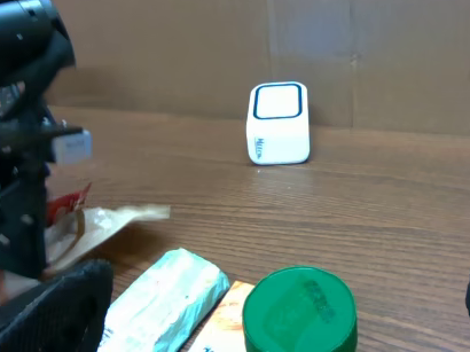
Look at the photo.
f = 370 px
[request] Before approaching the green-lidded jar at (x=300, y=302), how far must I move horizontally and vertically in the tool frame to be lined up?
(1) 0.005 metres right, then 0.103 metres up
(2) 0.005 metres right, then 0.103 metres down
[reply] 2
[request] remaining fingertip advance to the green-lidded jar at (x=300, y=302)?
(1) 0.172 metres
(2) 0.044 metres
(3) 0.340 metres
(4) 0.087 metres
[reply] 4
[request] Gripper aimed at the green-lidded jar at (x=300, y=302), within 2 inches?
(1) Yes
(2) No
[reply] 2
